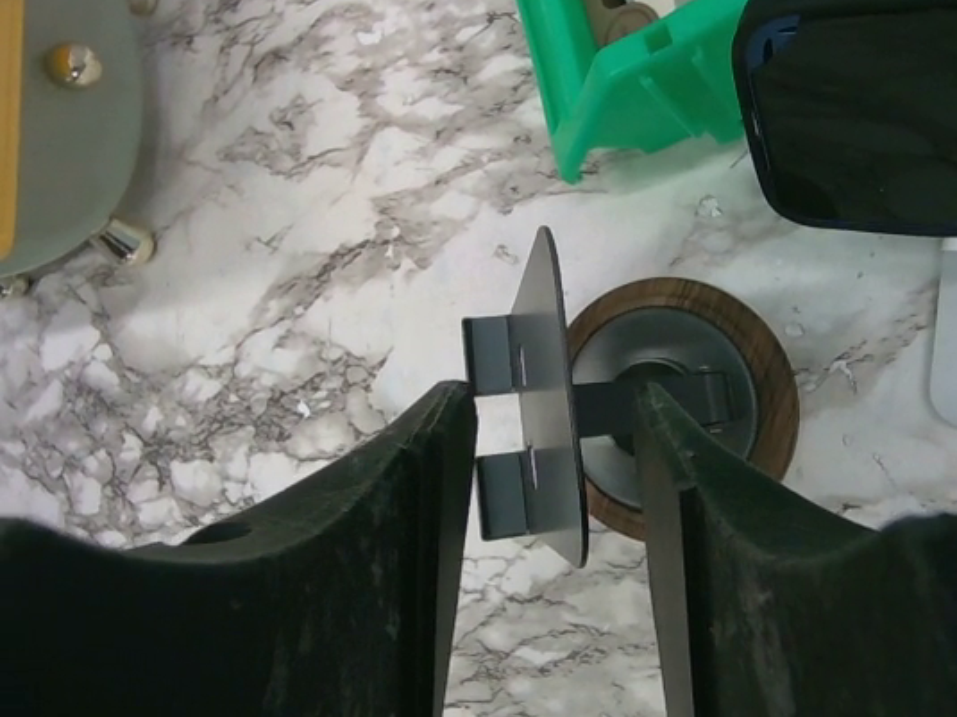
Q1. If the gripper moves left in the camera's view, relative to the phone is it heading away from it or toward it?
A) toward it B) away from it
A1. B) away from it

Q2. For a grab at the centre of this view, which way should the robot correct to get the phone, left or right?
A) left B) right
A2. B) right

